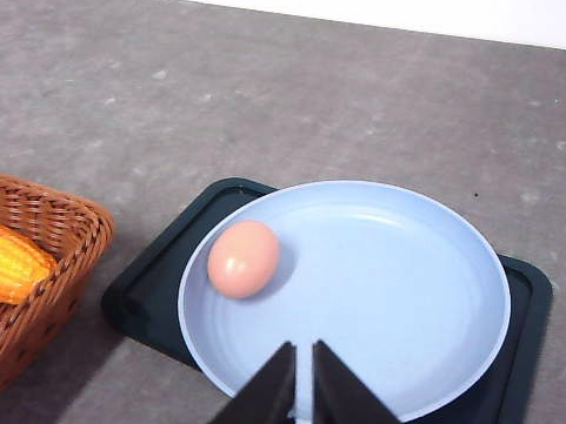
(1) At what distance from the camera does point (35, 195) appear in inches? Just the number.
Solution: 14.3
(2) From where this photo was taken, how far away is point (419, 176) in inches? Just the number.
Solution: 17.7
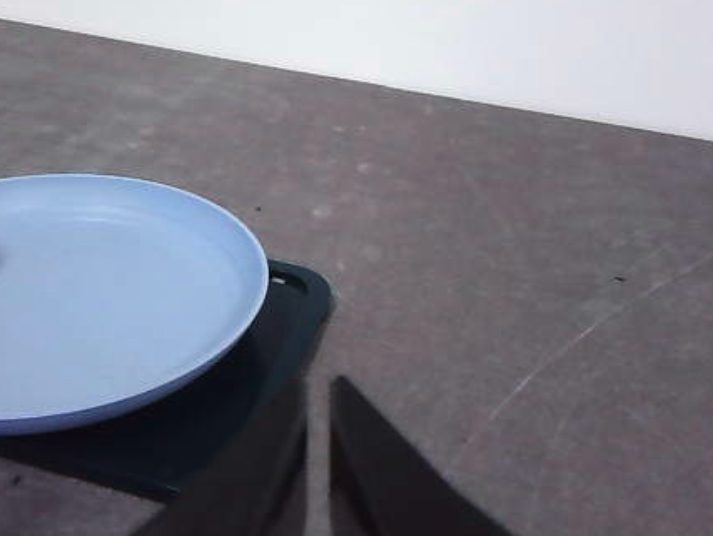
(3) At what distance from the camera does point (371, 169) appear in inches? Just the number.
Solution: 21.9
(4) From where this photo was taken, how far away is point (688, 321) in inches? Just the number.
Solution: 17.3
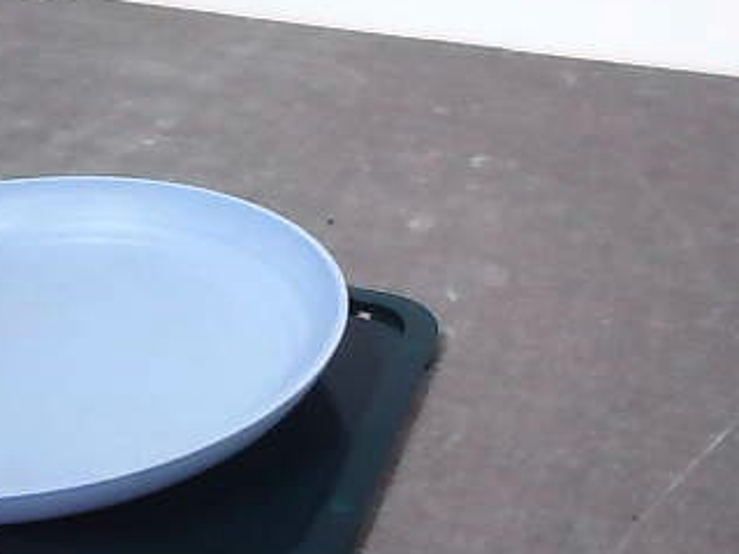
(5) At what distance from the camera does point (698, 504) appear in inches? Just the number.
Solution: 12.5
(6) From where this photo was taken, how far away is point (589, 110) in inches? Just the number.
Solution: 24.6
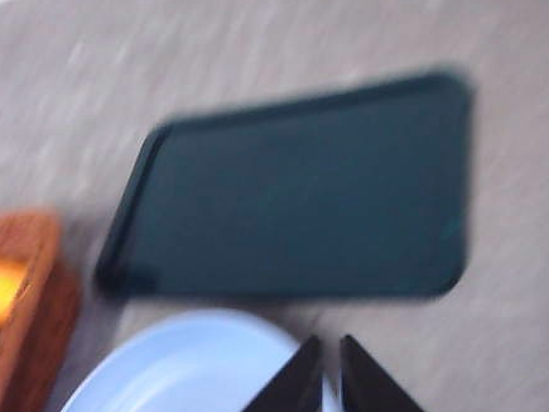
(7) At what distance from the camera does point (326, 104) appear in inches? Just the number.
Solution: 15.6
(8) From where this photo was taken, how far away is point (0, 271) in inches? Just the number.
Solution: 16.3
